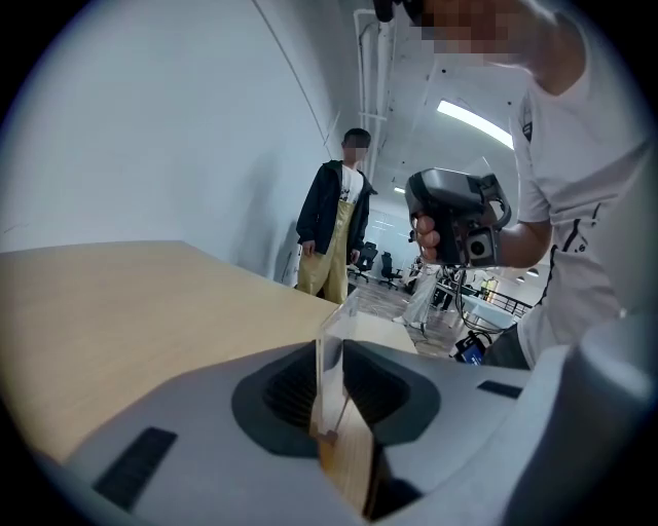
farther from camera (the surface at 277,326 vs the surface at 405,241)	The surface at 405,241.
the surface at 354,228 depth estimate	111.0 cm.
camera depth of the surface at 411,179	12.5 cm.
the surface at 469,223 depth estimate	16.5 cm.
